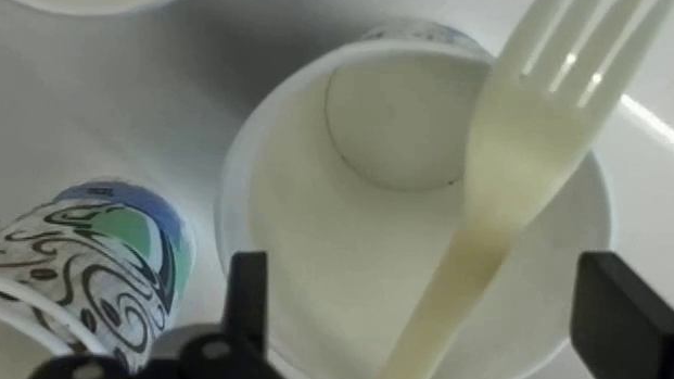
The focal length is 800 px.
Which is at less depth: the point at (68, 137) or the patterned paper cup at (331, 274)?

The patterned paper cup at (331, 274).

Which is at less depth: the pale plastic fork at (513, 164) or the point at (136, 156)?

The pale plastic fork at (513, 164).

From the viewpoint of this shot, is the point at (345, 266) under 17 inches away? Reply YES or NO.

YES.

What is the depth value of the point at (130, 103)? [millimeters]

294 millimeters.

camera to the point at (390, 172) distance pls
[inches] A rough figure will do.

11 inches.

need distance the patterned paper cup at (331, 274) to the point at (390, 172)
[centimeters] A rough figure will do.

7 centimeters.

